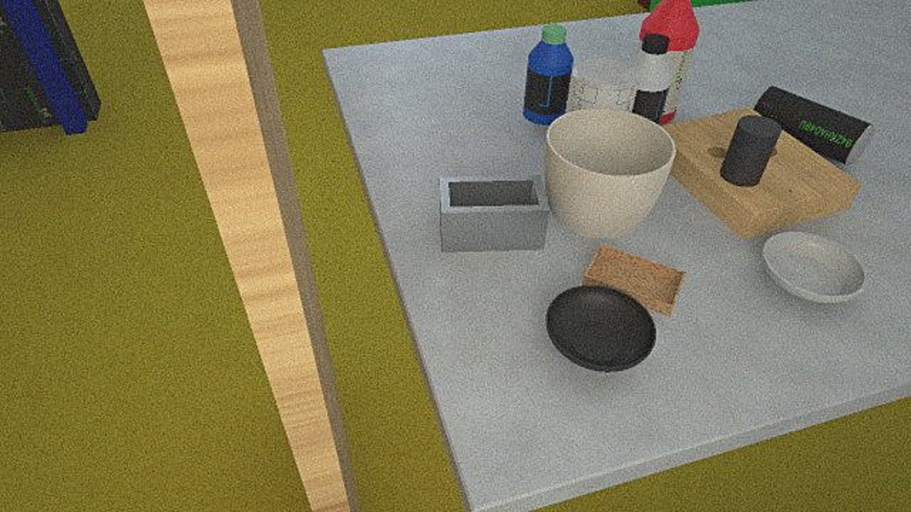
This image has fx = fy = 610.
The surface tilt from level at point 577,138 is 85 deg.
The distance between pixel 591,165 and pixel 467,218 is 19.6 cm.
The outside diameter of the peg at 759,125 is 4.3 cm.
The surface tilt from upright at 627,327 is 60 deg.
